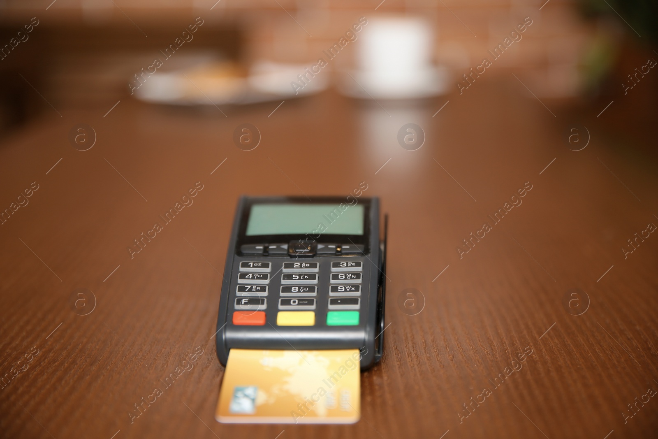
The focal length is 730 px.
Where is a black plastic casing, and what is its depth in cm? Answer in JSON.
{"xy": [320, 329], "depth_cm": 30.8}
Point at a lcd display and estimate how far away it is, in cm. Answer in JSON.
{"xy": [305, 218], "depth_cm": 35.7}
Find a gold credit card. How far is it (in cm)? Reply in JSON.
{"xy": [290, 387], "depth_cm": 29.5}
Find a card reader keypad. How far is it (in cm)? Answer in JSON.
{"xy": [299, 292], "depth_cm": 32.1}
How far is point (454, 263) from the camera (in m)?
0.406
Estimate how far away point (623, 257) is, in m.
0.411
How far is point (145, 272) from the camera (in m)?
0.398
